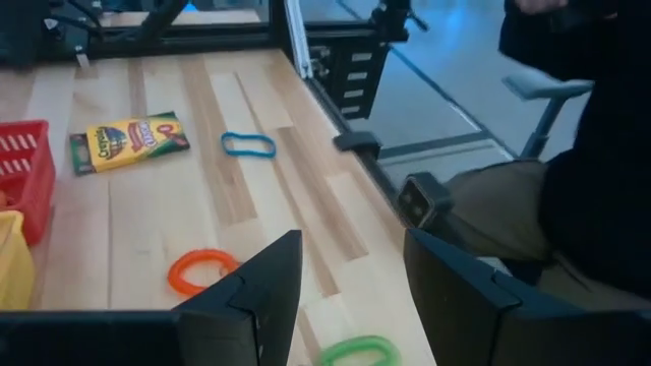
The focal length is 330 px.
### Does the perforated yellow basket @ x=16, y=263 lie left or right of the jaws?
Left

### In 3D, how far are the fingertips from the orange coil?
About 0.221 meters

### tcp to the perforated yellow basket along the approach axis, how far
About 0.091 meters

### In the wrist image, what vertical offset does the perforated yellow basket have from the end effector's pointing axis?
Down: 0.069 meters

